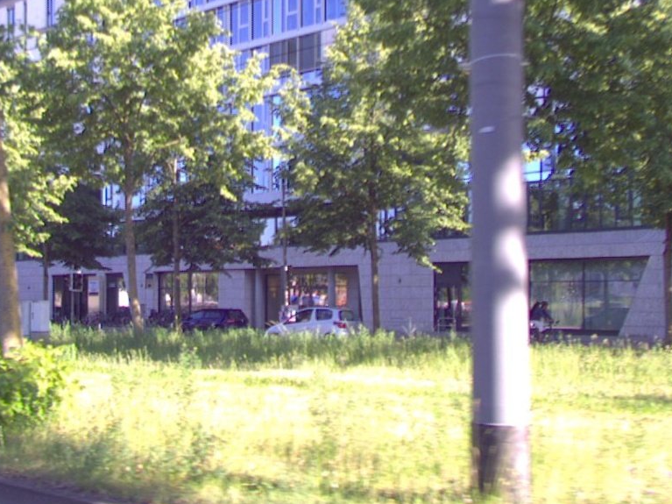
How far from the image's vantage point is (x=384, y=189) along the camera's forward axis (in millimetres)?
32818

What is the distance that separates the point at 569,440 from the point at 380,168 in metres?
25.9

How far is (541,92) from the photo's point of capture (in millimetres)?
17342

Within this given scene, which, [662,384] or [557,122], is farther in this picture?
[557,122]

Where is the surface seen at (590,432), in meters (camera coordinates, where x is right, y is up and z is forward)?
(2.45, -1.72, 8.92)

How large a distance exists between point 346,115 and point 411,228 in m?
4.74

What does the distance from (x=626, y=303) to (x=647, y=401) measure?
30793mm

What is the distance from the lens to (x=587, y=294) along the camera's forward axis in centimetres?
4252

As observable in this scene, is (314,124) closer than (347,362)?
No

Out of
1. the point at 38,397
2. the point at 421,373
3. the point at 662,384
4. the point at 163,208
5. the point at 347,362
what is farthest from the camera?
the point at 163,208

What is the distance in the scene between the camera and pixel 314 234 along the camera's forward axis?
1302 inches

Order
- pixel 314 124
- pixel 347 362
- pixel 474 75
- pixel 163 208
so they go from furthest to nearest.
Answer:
pixel 163 208, pixel 314 124, pixel 347 362, pixel 474 75

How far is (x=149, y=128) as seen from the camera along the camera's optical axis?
22306mm

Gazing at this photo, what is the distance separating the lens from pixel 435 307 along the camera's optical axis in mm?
46199

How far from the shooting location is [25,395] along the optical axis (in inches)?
276

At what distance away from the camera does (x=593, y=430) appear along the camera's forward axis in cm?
909

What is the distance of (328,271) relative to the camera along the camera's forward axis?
166 feet

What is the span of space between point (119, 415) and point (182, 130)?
1396 centimetres

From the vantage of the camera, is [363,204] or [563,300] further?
[563,300]

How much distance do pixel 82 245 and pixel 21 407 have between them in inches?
1518

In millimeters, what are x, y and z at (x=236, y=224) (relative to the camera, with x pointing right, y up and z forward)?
(-4571, 1203, 39443)

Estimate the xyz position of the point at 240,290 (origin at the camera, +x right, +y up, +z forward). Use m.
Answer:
(-6.00, -2.29, 53.71)

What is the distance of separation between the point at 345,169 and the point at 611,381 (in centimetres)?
1934
